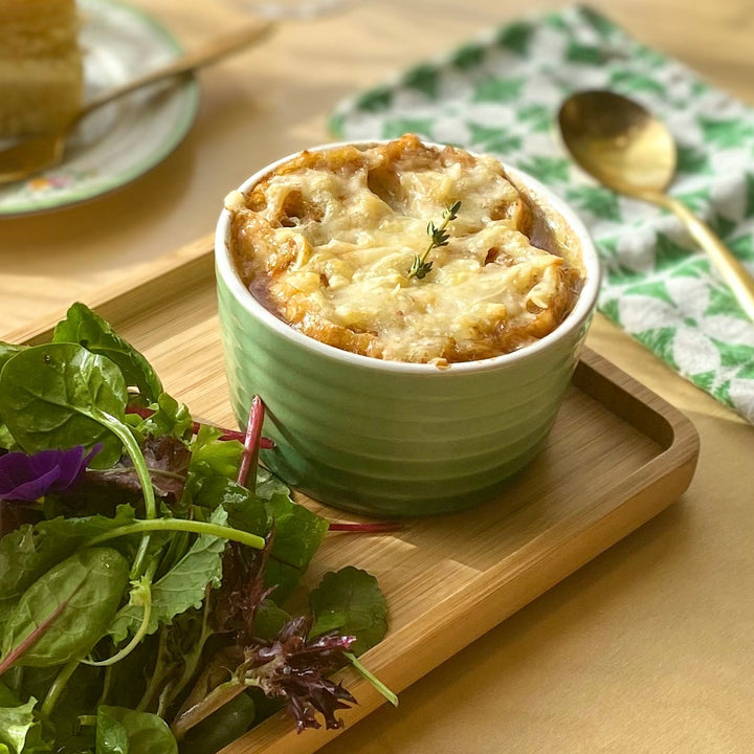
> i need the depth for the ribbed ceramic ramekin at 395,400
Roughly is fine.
45 cm.
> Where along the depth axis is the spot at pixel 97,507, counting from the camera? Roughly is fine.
46 cm.
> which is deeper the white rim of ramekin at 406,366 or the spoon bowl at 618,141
The spoon bowl.
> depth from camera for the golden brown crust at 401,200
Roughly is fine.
50 cm.
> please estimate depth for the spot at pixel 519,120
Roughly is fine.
70 cm.
